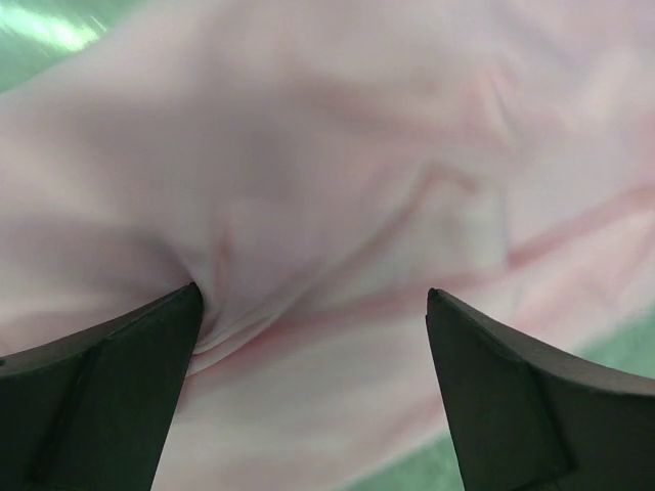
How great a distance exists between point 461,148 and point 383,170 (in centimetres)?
3.8

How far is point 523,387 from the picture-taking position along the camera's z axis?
0.07 m

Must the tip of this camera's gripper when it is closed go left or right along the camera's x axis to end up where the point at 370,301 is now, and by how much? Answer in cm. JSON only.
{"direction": "right", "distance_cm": 2.6}

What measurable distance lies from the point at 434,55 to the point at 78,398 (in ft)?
0.51

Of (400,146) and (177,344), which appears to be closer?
(177,344)

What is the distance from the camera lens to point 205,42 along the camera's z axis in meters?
0.12

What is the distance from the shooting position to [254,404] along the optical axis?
0.17m

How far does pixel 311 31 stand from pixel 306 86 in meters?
0.02

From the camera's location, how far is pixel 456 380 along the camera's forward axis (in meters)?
0.11

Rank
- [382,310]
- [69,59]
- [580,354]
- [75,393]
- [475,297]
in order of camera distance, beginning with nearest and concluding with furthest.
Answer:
[75,393] → [69,59] → [382,310] → [475,297] → [580,354]

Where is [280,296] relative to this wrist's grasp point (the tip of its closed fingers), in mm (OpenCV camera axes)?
(-12, 1, 10)

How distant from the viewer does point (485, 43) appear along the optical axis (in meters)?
0.16

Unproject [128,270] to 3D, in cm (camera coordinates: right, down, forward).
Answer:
(-6.8, 0.8, 13.7)

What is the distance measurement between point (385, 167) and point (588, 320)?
0.19 m

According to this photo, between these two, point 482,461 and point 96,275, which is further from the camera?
point 96,275

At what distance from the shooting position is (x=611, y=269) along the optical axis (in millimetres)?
243

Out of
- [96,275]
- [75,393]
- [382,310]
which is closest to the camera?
[75,393]

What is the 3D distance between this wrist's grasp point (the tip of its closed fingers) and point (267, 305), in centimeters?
2.0

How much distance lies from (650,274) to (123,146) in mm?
312

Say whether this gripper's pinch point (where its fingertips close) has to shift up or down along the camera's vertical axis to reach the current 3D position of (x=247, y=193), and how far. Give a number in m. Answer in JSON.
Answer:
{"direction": "up", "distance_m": 0.037}

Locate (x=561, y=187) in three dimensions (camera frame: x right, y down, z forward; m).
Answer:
(0.120, -0.031, 0.203)

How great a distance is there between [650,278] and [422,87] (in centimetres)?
22.3

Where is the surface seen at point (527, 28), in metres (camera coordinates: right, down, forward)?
(0.084, -0.091, 0.164)

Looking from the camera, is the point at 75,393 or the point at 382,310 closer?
the point at 75,393

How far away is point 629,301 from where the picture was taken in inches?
10.33

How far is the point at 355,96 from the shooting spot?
0.481ft

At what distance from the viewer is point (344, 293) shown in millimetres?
171
